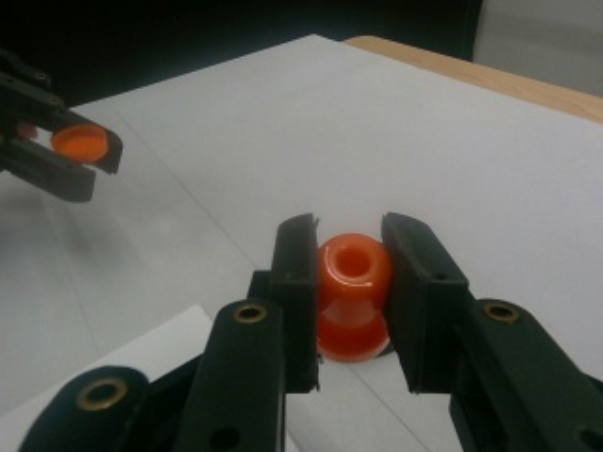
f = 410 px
**Question:** What's the camera depth reading for point (40, 339)? Answer in millimeters.
**Answer:** 217 millimeters.

**Question:** From this vantage point, how far off is point (460, 27)? Answer in millimeters.
**Answer:** 1370 millimeters.

**Question:** what depth is point (351, 174) at
Answer in millimeters.
**Answer:** 305 millimeters.

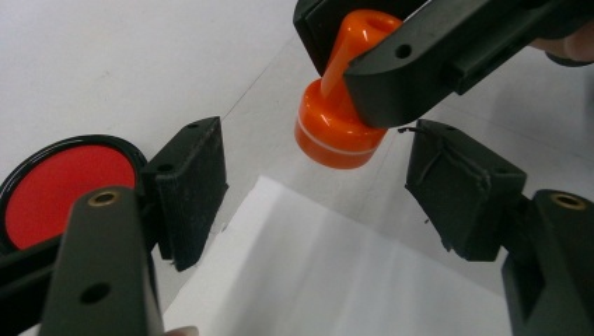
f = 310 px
**Question:** What's the camera depth reading for point (454, 219)? Answer in millimeters.
**Answer:** 78 millimeters.

**Question:** From this vantage point, how far off is point (101, 20)? Answer in millimeters.
**Answer:** 220 millimeters.

**Question:** what depth is point (161, 272) at
Answer in millimeters.
**Answer:** 134 millimeters.

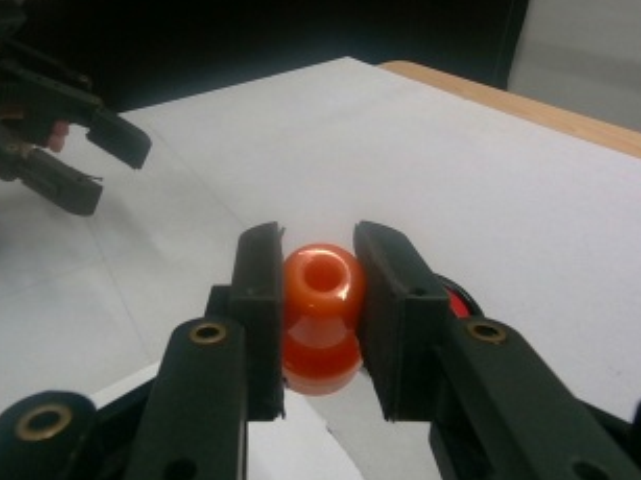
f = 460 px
**Question:** What's the camera depth reading for point (512, 280)? Answer in millimeters.
**Answer:** 267 millimeters.

**Question:** From this vantage point, how far off is point (318, 410)? Answer in millimeters.
**Answer:** 201 millimeters.

**Question:** what depth is point (589, 53) at
Answer in millimeters.
**Answer:** 1457 millimeters.

